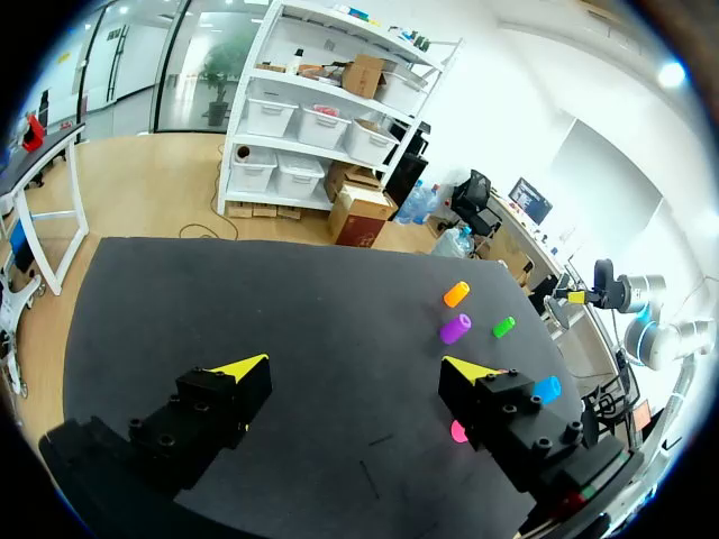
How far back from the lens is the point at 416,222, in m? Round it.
Roughly 2.53 meters.
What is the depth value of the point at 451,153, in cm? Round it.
220 centimeters.
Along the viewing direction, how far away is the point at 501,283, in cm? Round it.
67 centimeters from the camera.
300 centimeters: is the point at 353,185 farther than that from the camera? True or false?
false
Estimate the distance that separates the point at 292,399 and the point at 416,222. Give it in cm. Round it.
Best guess: 249 centimeters.
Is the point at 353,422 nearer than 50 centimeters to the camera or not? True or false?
true
